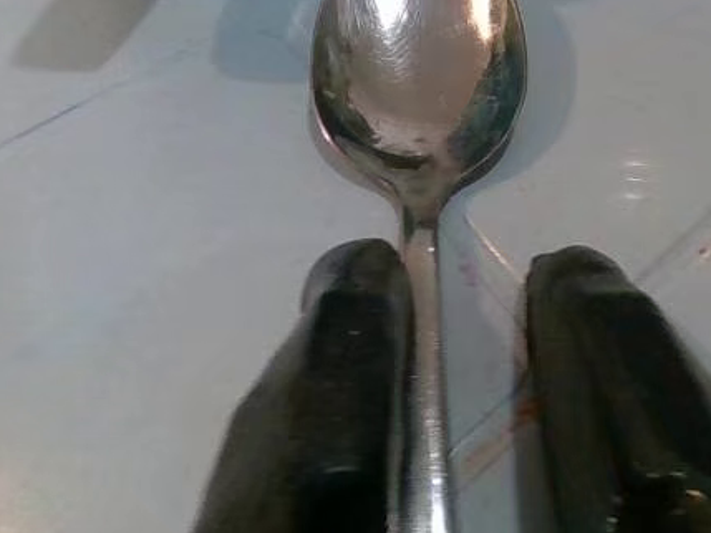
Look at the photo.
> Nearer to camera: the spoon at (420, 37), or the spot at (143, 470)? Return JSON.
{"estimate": "spot at (143, 470)"}
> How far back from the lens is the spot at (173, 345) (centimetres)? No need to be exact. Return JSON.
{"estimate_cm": 11}
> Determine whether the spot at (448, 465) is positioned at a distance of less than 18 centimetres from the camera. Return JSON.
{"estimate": true}
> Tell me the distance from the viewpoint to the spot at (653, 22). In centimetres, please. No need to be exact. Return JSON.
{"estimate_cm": 13}
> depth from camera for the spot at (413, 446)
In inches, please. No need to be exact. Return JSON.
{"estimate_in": 4}
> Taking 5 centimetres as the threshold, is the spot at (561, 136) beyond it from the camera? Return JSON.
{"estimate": true}
